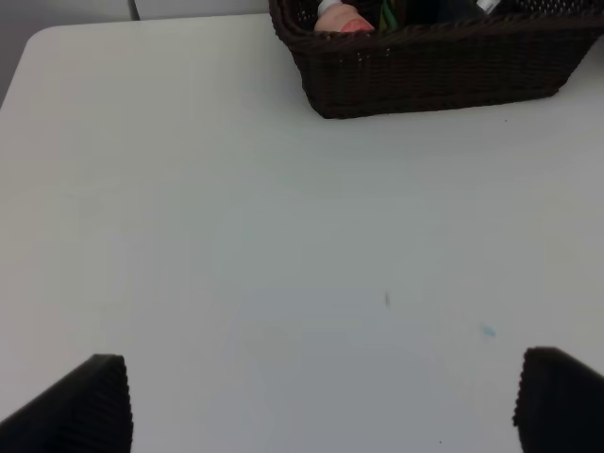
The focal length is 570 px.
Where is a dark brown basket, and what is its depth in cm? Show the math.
Pixel: (433, 67)
Opposite edges: (293, 58), (580, 58)
Apparent size = 580 - 293 = 287 px
Physical size ≈ 23.6 cm
Depth = focal length * physical size / apparent size = 570 * 23.6 / 287 = 46.9 cm
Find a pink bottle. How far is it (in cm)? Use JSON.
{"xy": [340, 16], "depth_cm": 49.1}
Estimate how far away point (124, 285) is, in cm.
41.3
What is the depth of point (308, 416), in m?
0.354
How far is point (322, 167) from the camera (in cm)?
48.6
